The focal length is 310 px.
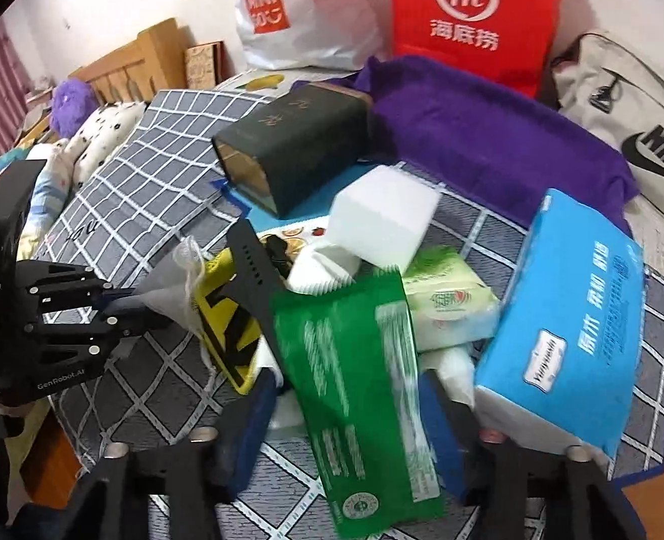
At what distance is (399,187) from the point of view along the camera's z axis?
187 millimetres

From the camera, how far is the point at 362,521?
104 millimetres

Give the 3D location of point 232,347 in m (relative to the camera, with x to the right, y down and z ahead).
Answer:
(-0.058, 0.044, 0.167)

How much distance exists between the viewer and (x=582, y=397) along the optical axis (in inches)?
3.68

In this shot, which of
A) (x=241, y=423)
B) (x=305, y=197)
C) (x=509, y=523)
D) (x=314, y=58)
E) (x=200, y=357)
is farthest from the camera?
(x=314, y=58)

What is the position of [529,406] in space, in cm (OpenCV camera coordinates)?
(8.1, 5.5, 9.9)

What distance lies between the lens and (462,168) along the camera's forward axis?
0.749 ft

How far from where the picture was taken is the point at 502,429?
12.3cm

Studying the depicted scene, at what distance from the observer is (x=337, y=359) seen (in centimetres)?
11.4

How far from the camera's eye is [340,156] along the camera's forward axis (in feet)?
0.829

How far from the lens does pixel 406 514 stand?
0.102 metres

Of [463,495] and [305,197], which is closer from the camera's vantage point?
[463,495]

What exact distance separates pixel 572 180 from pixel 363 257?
0.258m

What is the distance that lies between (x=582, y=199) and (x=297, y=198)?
0.272 meters

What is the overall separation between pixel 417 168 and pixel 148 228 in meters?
0.256

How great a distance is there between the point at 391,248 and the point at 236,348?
0.338 ft

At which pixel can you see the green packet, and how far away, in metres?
(355, 387), 0.111 metres

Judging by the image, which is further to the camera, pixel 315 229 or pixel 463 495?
pixel 315 229
